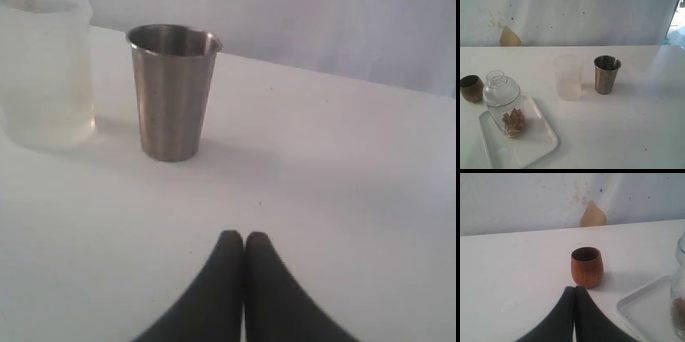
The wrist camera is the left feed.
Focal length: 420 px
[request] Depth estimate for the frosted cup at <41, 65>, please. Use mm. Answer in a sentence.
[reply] The distance between the lens and the frosted cup at <41, 65> is 394 millimeters.
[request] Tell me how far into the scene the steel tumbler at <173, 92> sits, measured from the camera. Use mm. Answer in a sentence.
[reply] The steel tumbler at <173, 92> has a depth from the camera of 387 millimeters.
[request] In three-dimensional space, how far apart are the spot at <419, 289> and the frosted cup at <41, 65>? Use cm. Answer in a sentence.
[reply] Taking depth into account, the spot at <419, 289> and the frosted cup at <41, 65> are 38.4 centimeters apart.
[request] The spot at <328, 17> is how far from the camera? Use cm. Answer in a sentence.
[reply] Looking through the camera, the spot at <328, 17> is about 70.3 centimeters away.
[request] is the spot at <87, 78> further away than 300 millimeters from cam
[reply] Yes
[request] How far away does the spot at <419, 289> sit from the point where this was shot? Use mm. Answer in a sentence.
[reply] From where the picture was taken, the spot at <419, 289> is about 340 millimeters away.
